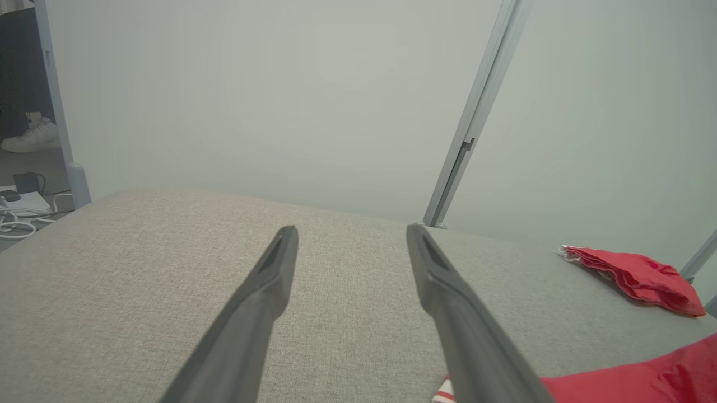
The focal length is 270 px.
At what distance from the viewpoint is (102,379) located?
173mm

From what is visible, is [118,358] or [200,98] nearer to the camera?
[118,358]

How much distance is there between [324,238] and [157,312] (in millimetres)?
201

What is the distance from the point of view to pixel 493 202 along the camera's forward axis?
79.1 cm

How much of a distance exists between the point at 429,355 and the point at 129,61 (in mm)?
771

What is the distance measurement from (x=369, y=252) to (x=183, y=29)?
59.0 cm

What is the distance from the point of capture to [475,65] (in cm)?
62.5

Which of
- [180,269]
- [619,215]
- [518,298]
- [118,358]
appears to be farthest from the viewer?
[619,215]

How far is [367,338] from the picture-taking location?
24.2 cm

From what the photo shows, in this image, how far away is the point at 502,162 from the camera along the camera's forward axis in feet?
2.411

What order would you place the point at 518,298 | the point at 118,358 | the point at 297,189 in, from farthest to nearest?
the point at 297,189 → the point at 518,298 → the point at 118,358

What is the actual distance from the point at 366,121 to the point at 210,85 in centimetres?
35.5

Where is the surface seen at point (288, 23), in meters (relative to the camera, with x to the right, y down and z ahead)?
(-0.143, -0.394, 0.555)

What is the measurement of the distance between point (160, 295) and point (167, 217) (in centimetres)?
15.3

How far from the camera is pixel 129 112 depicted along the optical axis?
0.603 metres

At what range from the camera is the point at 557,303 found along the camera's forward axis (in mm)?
344

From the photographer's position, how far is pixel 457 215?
804mm

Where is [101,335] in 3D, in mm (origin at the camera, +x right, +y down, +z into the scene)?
(-195, 92, 199)

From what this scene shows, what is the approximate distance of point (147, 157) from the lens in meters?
0.656

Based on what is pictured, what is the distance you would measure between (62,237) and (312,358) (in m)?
0.315

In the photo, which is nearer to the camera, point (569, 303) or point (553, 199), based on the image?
point (569, 303)

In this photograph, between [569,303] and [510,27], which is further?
[510,27]

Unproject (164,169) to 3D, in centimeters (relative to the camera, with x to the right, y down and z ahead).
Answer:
(-48.3, -11.3, 67.4)
